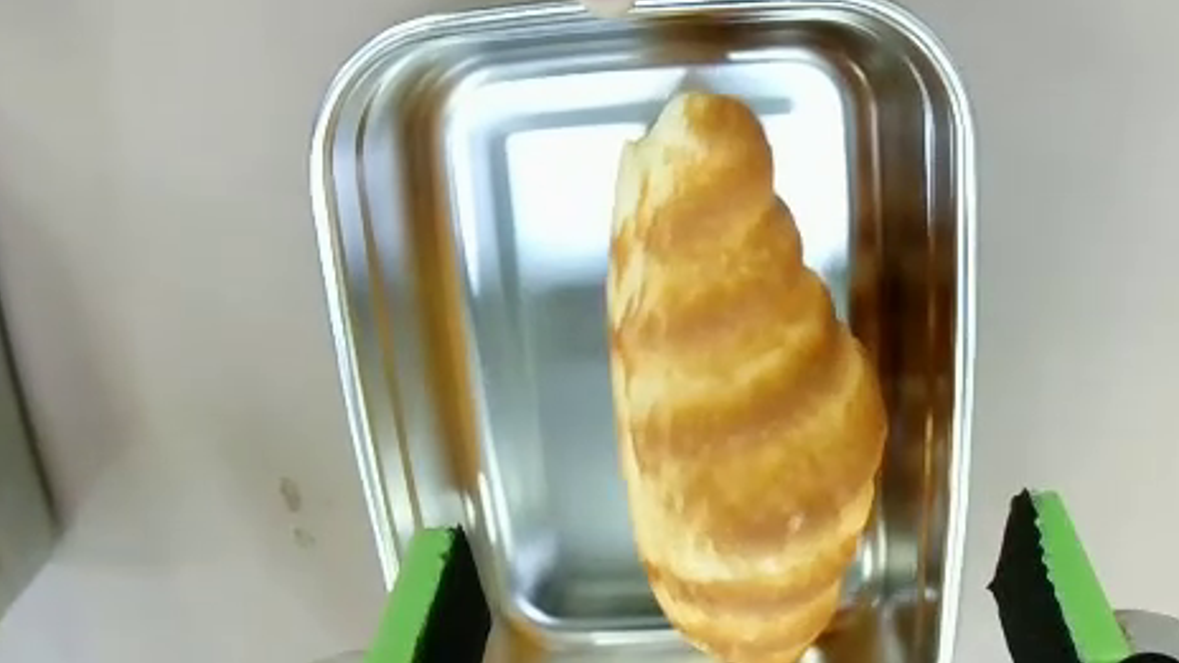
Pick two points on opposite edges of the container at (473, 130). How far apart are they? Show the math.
Real size ≈ 13.0 cm
Opposite edges: (346, 398), (968, 375)
Apparent size = √((968 − 346)² + (398 − 375)²) = 622 px
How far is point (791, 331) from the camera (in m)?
0.176
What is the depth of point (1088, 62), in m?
0.215
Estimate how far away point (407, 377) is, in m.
0.206
